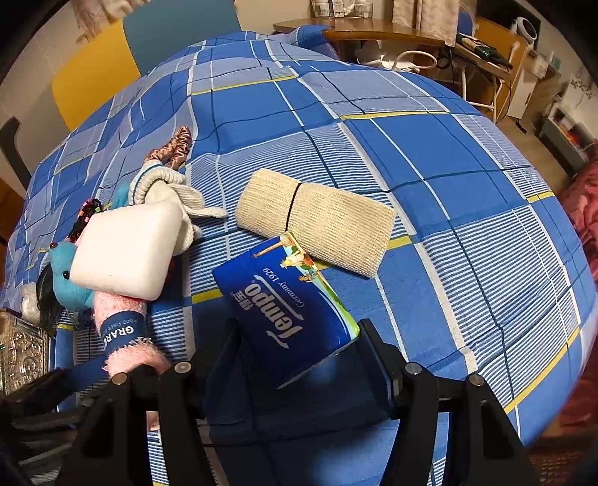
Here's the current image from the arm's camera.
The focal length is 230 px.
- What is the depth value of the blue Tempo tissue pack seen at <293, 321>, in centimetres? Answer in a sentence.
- The depth of the blue Tempo tissue pack seen at <293, 321> is 10.5 cm.
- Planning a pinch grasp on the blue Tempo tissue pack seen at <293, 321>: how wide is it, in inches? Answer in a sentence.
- The real width of the blue Tempo tissue pack seen at <293, 321> is roughly 1.9 in.
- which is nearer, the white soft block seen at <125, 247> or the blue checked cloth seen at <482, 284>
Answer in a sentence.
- Out of the white soft block seen at <125, 247> and the blue checked cloth seen at <482, 284>, closest to the camera is the white soft block.
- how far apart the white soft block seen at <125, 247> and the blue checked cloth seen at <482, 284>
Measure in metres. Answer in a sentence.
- The actual distance between the white soft block seen at <125, 247> and the blue checked cloth seen at <482, 284> is close to 0.237 m.
